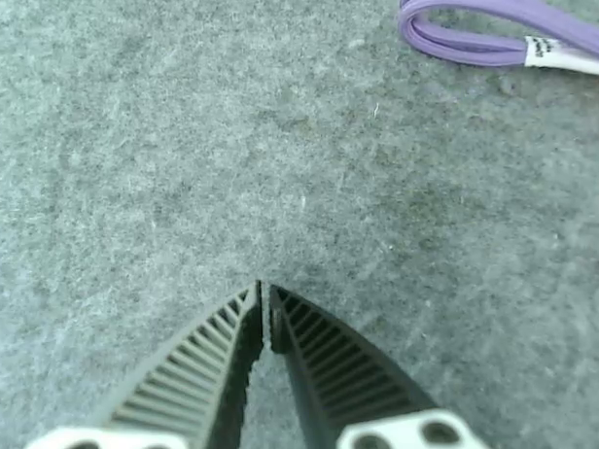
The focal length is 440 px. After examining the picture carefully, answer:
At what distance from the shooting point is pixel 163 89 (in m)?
0.15

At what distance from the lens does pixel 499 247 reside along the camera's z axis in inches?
5.95

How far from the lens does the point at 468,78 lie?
0.16 meters

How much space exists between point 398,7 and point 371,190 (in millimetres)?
68

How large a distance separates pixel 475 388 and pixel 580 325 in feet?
0.14

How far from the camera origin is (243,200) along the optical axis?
0.485 feet

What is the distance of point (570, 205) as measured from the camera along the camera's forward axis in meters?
0.15

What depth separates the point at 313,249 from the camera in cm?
14.8

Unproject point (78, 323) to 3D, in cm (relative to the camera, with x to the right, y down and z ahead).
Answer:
(-7.1, 3.2, 14.1)

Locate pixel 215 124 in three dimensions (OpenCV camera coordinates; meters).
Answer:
(-0.028, -0.034, 0.149)

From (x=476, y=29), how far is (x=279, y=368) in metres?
0.14

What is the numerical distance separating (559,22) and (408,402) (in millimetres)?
135

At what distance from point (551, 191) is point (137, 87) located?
14.5 centimetres

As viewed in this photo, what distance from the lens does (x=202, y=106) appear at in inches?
5.88

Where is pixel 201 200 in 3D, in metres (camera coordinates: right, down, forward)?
(-0.033, -0.008, 0.147)

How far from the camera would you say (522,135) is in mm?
156

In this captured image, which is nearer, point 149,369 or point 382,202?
point 149,369

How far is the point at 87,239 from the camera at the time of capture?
14.3 centimetres

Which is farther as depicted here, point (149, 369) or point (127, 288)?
point (127, 288)

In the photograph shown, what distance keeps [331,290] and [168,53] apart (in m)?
0.10
